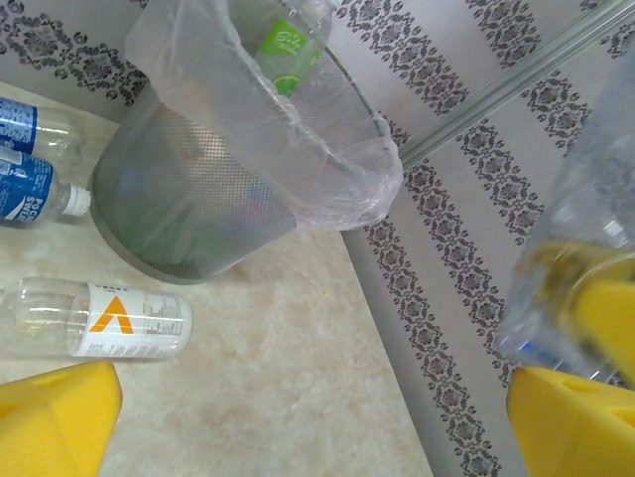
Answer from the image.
Operator: Sorting by position in the frame with the highest in the image listed first, which of the blue-labelled bottles at (x=29, y=188) or the orange-marked bottle at (x=100, y=318) comes first?
(A) the orange-marked bottle
(B) the blue-labelled bottles
Robot: (B)
Operator: If a scanner bar swept this photo starting at its right side, which would it pass over sooner, the green-labelled bottle at (x=290, y=42) or the orange-marked bottle at (x=100, y=318)?
(A) the green-labelled bottle
(B) the orange-marked bottle
Robot: (A)
Operator: Which side of the photo, bottom or top, should a crop start from so that the green-labelled bottle at (x=290, y=42) disappears before the blue-labelled bottles at (x=29, y=188)?
(A) top
(B) bottom
Robot: (A)
Operator: Which way, leftward or rightward in the camera's view, must the green-labelled bottle at (x=290, y=42) be slid to knock into the blue-labelled bottles at (x=29, y=188)?
(A) rightward
(B) leftward
Robot: (B)
